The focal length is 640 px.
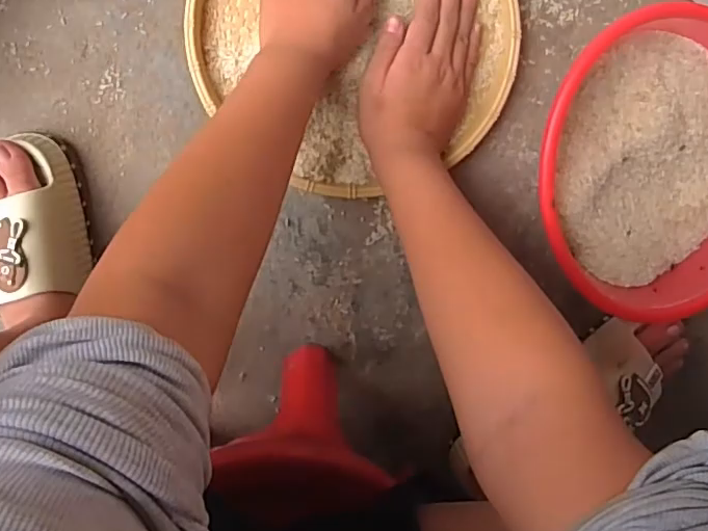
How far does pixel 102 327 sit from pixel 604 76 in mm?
446

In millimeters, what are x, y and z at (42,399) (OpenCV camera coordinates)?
(-102, 50, 197)

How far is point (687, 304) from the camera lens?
49.8 centimetres

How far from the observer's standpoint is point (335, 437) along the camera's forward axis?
1.651ft

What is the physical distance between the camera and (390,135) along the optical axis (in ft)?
1.524

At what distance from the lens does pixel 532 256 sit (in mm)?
575

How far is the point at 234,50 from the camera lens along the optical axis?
486mm

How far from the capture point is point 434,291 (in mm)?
393

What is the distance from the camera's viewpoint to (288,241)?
21.49 inches

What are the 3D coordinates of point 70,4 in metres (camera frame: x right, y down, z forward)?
(-0.237, -0.215, 0.468)

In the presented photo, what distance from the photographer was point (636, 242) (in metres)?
0.538

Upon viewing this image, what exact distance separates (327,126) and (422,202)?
128 mm

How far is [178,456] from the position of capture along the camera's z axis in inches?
8.83

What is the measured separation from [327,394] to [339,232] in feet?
0.456

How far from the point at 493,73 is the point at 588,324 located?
25.6cm

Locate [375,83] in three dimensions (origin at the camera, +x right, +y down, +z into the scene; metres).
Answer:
(0.018, -0.136, 0.470)
